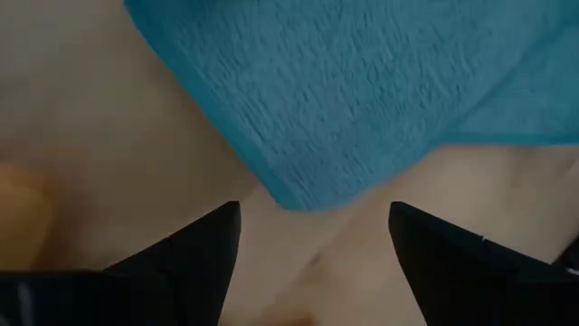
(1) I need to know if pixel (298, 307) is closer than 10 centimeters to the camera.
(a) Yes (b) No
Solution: b
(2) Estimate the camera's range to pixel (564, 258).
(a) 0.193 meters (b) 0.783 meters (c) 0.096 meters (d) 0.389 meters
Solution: a
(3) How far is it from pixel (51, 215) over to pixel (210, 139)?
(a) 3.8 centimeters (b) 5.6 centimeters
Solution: b
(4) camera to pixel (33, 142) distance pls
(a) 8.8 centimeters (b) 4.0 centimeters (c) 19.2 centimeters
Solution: a
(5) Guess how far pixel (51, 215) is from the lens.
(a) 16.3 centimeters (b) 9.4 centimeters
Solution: b
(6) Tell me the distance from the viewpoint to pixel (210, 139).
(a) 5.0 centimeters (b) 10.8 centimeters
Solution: b
